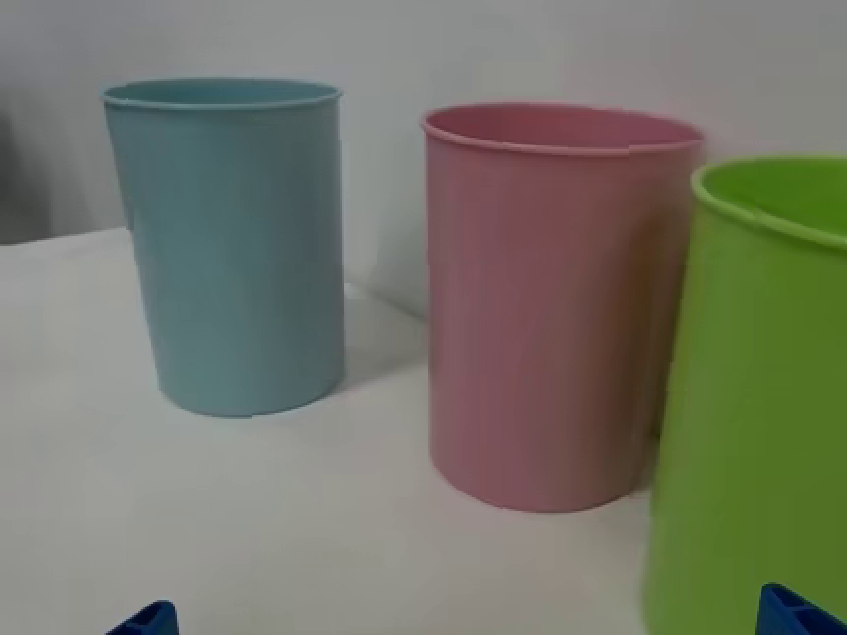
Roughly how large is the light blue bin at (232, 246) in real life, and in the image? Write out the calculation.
Actual size ~ 26.9 cm
Edge pixels: (220, 79), (233, 417)
Size in pixels = sqrt((233 - 220)**2 + (417 - 79)**2) = 338 px
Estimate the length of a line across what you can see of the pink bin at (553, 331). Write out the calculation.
Actual size ~ 26.9 cm
Edge pixels: (563, 105), (563, 512)
Size in pixels = 512 - 105 = 407 px
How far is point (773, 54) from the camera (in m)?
0.430
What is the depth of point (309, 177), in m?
0.524
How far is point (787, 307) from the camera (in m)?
0.271
